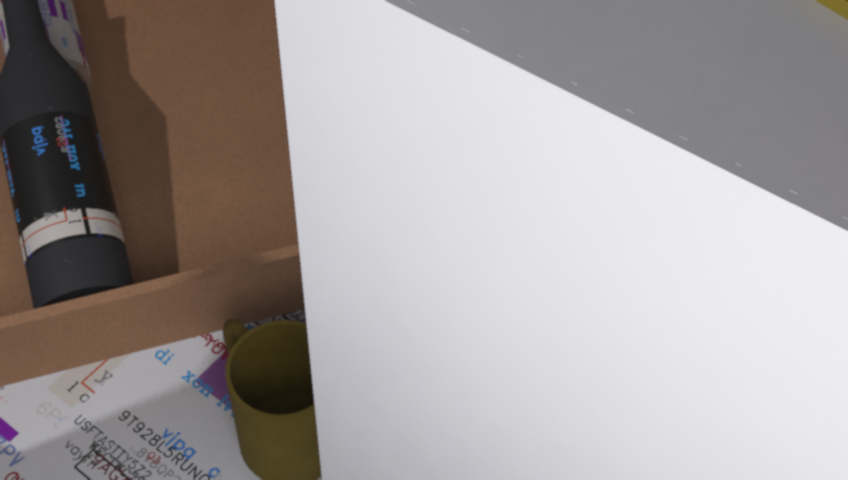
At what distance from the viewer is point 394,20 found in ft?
1.412

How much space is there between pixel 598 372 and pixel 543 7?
0.474ft

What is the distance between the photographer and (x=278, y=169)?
119.0cm

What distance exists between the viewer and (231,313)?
108.6 centimetres

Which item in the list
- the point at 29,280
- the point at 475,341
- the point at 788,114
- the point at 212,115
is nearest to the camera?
the point at 788,114

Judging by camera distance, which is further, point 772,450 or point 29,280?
point 29,280

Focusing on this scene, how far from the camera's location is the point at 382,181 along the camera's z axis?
0.500 m

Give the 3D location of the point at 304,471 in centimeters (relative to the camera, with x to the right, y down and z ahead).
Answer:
(-8.5, 16.5, 100.9)

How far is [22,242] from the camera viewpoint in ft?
3.492

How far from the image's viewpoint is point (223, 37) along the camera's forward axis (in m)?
1.277

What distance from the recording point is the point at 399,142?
0.476 metres

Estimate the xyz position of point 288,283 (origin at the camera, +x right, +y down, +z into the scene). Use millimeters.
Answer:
(-103, 33, 1078)

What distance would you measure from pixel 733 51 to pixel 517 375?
174mm

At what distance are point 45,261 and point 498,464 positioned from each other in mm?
539

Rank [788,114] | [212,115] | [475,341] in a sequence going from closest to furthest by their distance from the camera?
[788,114], [475,341], [212,115]

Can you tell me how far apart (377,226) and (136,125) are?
0.734 metres

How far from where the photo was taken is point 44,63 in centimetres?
110.9

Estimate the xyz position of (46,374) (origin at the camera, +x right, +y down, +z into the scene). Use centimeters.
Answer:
(-28.7, 10.2, 107.4)

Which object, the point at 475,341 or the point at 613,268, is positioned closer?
the point at 613,268

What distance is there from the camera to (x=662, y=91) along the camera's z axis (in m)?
0.407

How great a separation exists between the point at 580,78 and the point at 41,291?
713mm

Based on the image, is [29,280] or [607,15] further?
[29,280]

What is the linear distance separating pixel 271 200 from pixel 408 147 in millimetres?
706
